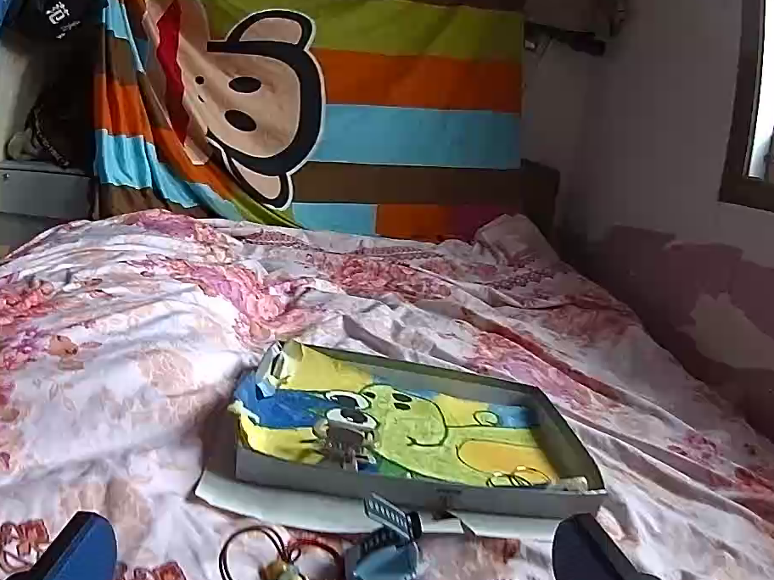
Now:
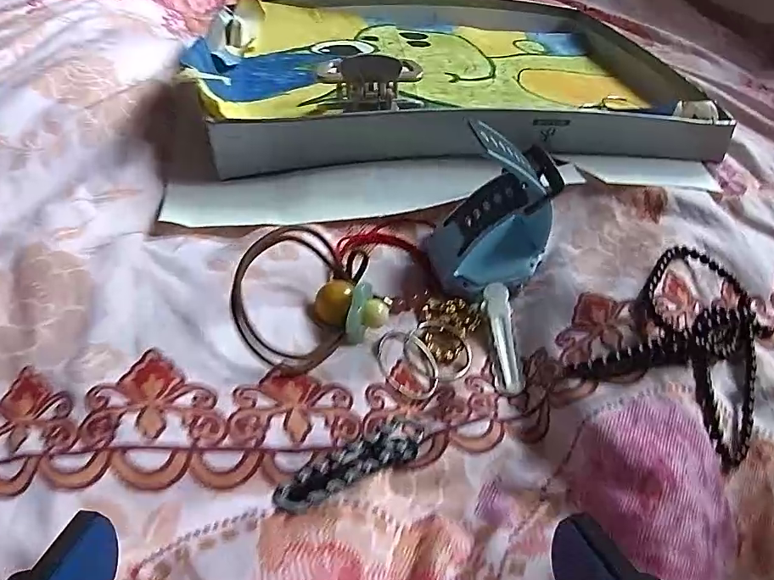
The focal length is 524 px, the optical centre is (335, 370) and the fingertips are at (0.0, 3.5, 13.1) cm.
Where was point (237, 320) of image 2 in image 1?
[220, 564]
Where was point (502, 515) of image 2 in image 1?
out of view
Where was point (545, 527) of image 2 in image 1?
out of view
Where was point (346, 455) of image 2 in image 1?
out of view
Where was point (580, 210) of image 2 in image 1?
[453, 550]
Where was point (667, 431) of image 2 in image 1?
out of view
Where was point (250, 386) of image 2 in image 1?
out of view
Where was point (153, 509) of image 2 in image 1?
out of view
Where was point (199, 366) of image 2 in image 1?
[195, 578]
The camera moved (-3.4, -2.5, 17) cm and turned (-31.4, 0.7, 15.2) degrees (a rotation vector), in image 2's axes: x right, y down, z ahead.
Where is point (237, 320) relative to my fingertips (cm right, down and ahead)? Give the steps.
Match in image 1: (220, 564)
Lens distortion: too large to triangulate
Depth by eye ≈ 19.5 cm
Right of the camera = (x - centre x) × depth / focal length = (237 - 335) × 19.5 / 524 = -3.6 cm
Down from the camera = (y - centre y) × depth / focal length = (320 - 370) × 19.5 / 524 = -1.9 cm
From the fingertips = (right, down, depth) - fingertips = (-3.6, -1.9, 19.5) - (0.0, 3.5, 13.1) = (-3.6, -5.4, 6.4) cm
Is that point where the fingertips would close? no
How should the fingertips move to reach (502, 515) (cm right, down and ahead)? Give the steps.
Match in image 1: out of view, so can't triangulate
Depth by eye ≈ 17.0 cm
Right of the camera ≈ 5.8 cm
Down from the camera ≈ 5.0 cm
From the fingertips = (right, down, depth) - fingertips = (5.8, 5.0, 17.0) - (0.0, 3.5, 13.1) = (5.8, 1.5, 3.9) cm
Is that point where the fingertips would close? no
